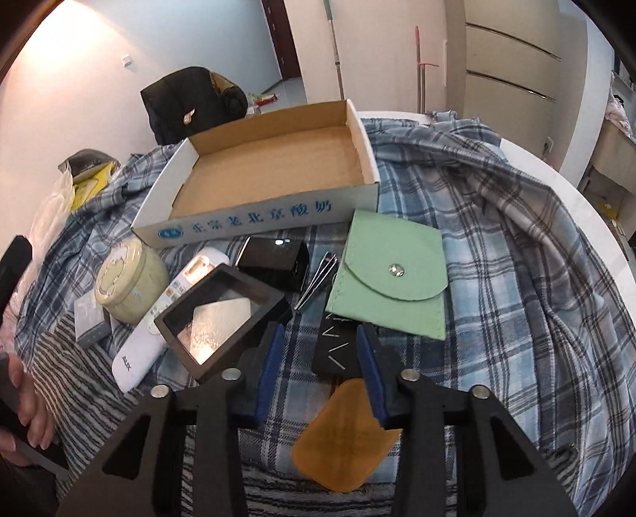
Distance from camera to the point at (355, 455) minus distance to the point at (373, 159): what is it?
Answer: Something like -76 mm.
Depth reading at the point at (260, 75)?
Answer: 2770 mm from the camera.
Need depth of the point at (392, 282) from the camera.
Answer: About 139 mm.
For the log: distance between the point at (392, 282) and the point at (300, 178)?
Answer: 157 mm
